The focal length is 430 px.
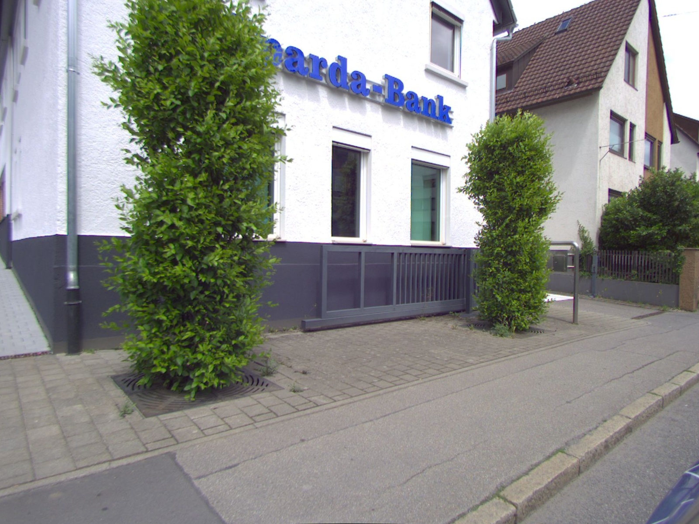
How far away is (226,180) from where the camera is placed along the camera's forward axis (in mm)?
3890

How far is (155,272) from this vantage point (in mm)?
3726

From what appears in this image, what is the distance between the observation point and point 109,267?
12.5ft

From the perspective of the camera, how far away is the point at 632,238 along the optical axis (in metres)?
14.3

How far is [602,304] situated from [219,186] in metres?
12.1

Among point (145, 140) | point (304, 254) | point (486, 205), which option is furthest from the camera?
point (486, 205)

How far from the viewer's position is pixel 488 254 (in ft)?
25.5

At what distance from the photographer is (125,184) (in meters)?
4.18

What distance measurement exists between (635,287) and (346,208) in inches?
385

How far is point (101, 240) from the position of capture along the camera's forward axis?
3810 millimetres

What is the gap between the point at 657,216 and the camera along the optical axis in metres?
13.6

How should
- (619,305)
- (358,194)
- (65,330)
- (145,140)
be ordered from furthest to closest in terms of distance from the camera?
(619,305) → (358,194) → (65,330) → (145,140)

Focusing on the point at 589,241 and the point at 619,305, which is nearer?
the point at 619,305

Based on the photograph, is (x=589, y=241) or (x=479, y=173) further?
(x=589, y=241)

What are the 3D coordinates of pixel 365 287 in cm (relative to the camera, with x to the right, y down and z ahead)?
(28, 43, 758)

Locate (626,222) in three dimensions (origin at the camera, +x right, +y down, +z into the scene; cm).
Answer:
(915, -125, 1430)

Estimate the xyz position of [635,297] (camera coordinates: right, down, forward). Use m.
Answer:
(9.05, 1.07, 13.71)

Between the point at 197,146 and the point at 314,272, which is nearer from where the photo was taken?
the point at 197,146

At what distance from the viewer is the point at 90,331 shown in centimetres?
522

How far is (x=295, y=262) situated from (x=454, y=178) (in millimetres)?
4679

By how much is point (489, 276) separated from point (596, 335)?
2070 mm

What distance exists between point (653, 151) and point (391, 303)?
18397 mm

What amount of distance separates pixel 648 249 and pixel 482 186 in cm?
945
